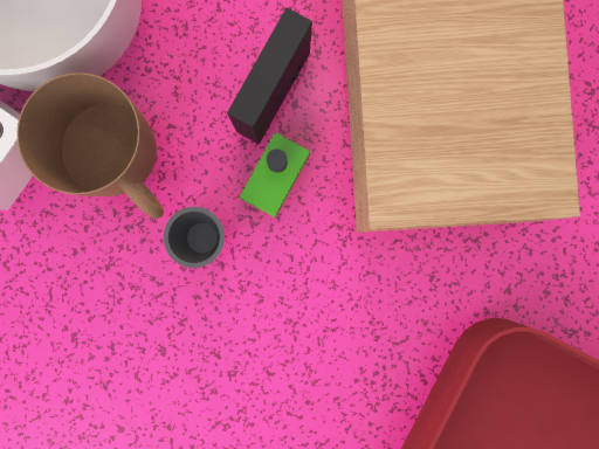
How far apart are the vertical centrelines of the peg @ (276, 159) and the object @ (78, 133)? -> approximately 145 millimetres
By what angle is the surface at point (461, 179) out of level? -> approximately 0°
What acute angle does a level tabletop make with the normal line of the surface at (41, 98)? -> approximately 2°
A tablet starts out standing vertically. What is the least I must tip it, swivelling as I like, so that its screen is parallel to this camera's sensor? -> approximately 88°
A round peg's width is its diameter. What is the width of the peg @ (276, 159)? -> approximately 17 millimetres
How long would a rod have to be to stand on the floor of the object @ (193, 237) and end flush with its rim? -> approximately 41 millimetres
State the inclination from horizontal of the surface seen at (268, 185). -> approximately 0°
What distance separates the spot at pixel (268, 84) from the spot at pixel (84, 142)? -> approximately 175 millimetres
